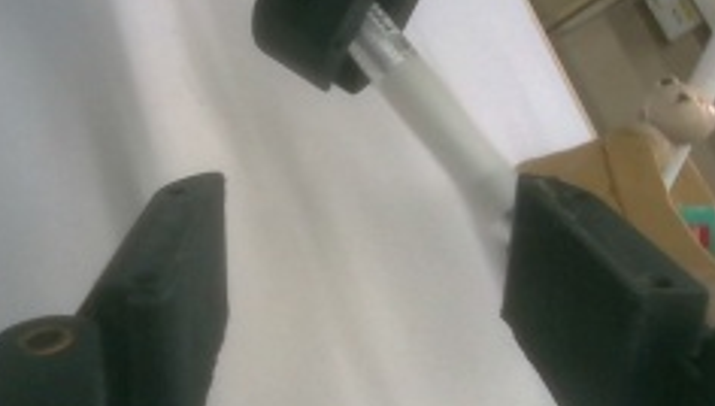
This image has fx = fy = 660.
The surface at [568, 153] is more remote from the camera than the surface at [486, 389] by 55mm.
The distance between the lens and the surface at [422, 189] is 289mm.
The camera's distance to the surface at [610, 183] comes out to 289mm.
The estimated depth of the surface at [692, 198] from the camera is 325mm.
